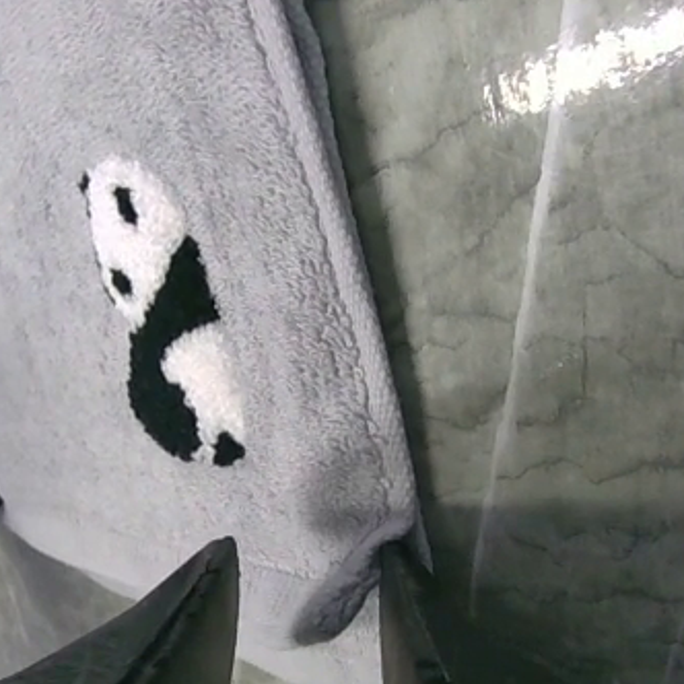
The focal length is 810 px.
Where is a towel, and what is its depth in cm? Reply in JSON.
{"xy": [93, 165], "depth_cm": 16.7}
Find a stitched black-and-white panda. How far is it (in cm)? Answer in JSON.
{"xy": [184, 394], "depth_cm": 17.5}
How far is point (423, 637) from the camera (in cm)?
9.7
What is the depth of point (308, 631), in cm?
17.4
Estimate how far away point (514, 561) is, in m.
0.129
